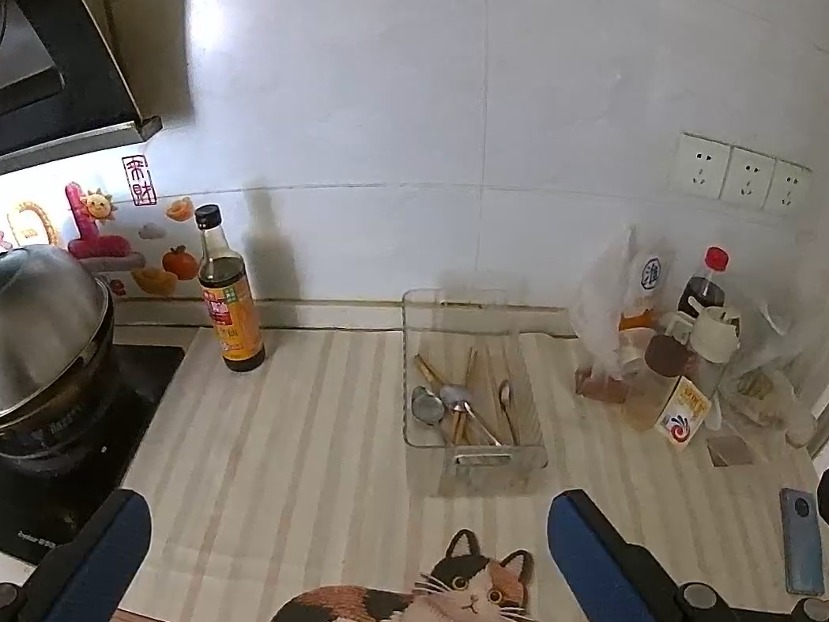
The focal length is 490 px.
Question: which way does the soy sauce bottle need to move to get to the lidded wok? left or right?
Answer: left

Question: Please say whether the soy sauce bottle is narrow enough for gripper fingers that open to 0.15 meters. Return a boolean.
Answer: true

